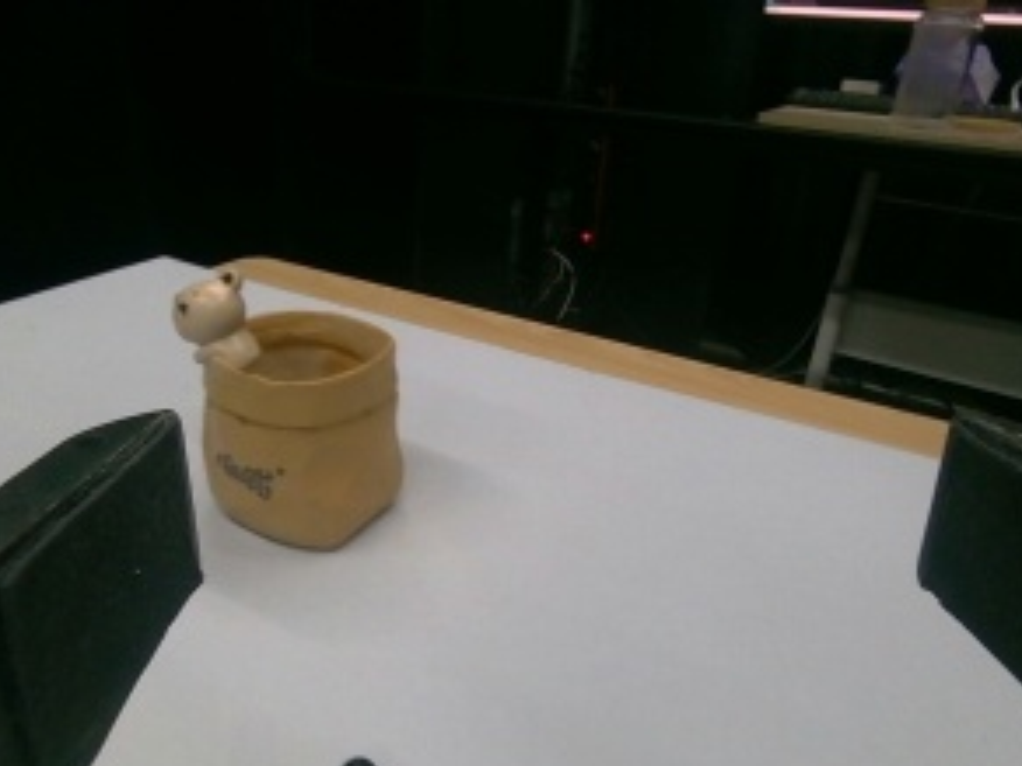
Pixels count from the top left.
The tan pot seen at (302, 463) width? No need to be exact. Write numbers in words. seven centimetres
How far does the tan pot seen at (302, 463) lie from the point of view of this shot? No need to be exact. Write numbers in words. twenty-nine centimetres
